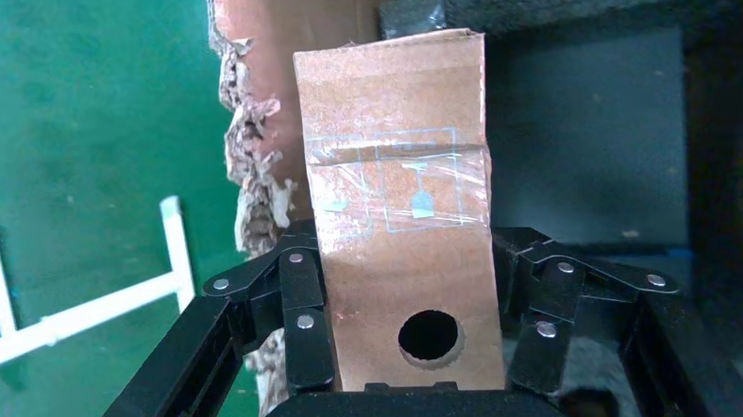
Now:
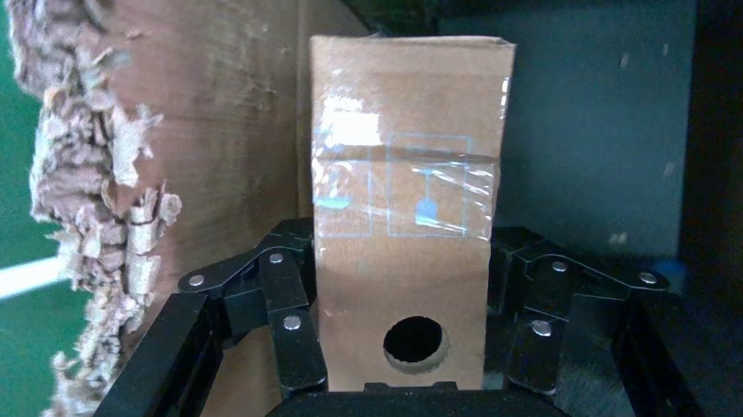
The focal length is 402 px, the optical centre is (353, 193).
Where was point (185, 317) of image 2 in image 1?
on the gripper
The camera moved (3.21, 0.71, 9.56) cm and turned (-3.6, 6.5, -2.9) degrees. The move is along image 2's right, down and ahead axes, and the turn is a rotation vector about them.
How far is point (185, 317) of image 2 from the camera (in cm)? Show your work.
Match in image 1: it moves with the camera, so can't triangulate
Estimated depth ≈ 9.9 cm
